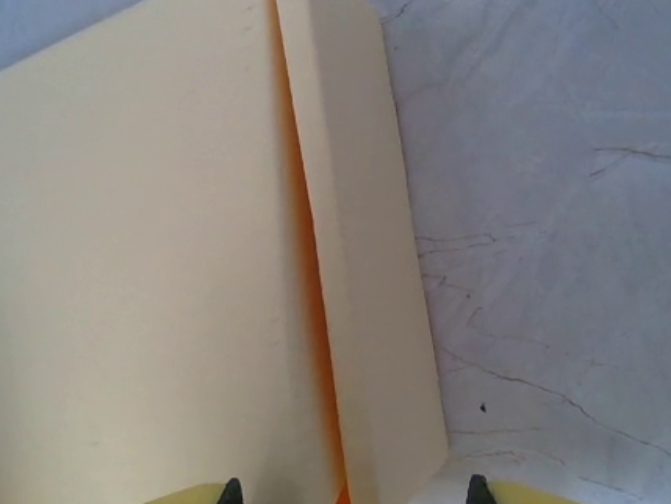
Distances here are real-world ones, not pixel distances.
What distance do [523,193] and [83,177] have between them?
0.315ft

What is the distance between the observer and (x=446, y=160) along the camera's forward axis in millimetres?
135

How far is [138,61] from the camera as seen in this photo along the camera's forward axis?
0.129 metres

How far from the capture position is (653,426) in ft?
0.383

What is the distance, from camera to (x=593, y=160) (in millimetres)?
121

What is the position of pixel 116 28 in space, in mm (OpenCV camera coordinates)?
(-46, -47, 131)

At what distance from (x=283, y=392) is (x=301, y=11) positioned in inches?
2.61

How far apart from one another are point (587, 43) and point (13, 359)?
0.147m

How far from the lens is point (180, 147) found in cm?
12.4

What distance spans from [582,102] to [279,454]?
0.090 m

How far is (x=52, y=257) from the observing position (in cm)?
14.3

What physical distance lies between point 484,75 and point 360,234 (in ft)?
0.154

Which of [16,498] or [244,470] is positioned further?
[16,498]

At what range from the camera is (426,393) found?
5.06 inches

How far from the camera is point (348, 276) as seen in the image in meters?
0.106

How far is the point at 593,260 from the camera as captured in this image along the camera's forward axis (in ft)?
0.399

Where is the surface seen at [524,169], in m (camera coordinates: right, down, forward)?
(0.039, -0.017, 0.128)

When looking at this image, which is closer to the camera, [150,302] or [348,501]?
[348,501]

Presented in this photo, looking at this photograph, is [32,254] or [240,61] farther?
[32,254]

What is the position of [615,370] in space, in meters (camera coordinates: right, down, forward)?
(0.056, 0.024, 0.120)

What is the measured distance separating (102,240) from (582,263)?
10.1 cm
